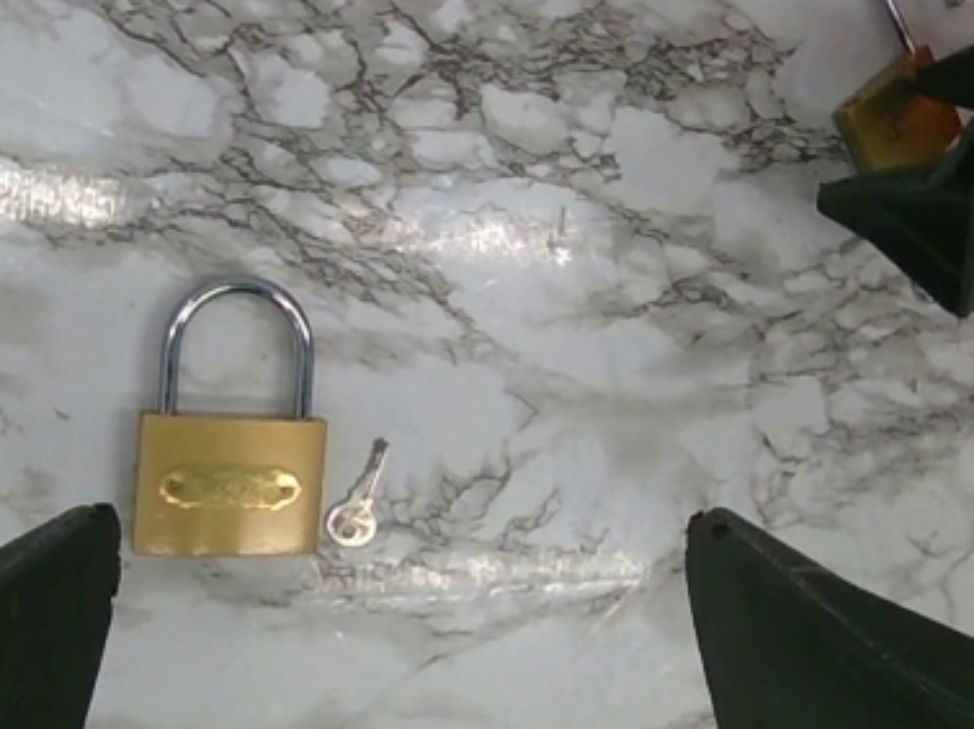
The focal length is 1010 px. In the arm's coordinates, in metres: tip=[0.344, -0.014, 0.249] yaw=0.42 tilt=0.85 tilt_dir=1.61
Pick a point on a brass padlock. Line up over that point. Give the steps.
Brass padlock: at (225, 480)
Where the gripper would land: (174, 390)
Gap right in the image ≈ 0.015 m
Gap up in the image ≈ -0.032 m
Image right, in the arm's axes = (cos(yaw), sin(yaw)) = (cos(0.42), sin(0.42)) = (0.913, 0.408)
Image up, in the arm's axes = (-sin(yaw), cos(yaw)) = (-0.408, 0.913)
Move = gap right * image right + gap up * image up = 0.015 * (0.913, 0.408) + (-0.032) * (-0.408, 0.913) = (0.027, -0.023) m
Target = tip + move = (0.344, -0.014) + (0.027, -0.023) = (0.371, -0.037) m
Length of the move = sqrt(0.027^2 + (-0.023)^2) = 0.035 m
Already lined up (within 0.02 m)? 0.035 >= 0.02, so no
